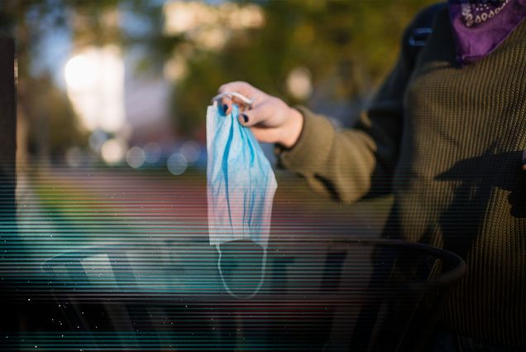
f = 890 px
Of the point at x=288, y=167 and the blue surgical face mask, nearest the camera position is the blue surgical face mask.
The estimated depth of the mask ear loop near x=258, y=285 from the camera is 41.3 inches.
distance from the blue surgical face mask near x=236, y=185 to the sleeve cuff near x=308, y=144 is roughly 9.8 inches
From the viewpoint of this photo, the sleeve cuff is 50.0 inches away.
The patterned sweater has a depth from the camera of 45.5 inches.
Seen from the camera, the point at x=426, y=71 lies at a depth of 48.5 inches.
